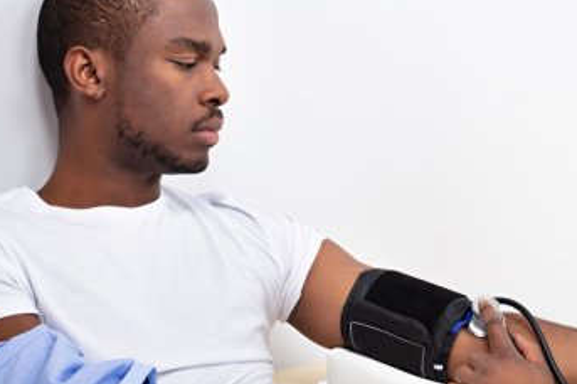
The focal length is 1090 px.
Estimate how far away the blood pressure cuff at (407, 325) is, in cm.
150.4
